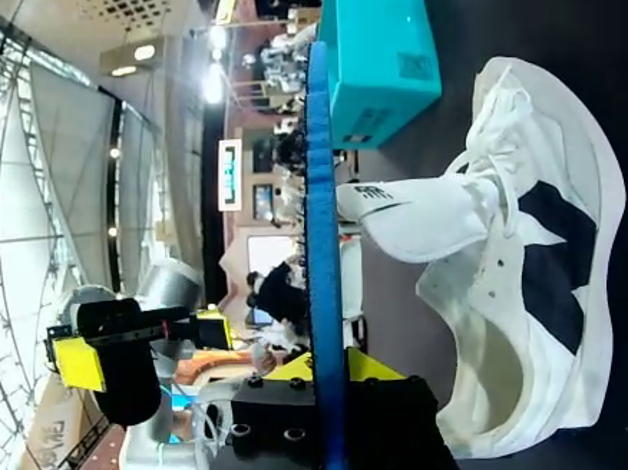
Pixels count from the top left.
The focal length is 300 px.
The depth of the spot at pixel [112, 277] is 4.9 m.
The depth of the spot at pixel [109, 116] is 4.8 m.
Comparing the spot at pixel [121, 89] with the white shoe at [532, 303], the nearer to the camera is the white shoe at [532, 303].
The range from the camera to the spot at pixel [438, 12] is 0.3 m.
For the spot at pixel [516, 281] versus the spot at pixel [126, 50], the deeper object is the spot at pixel [126, 50].
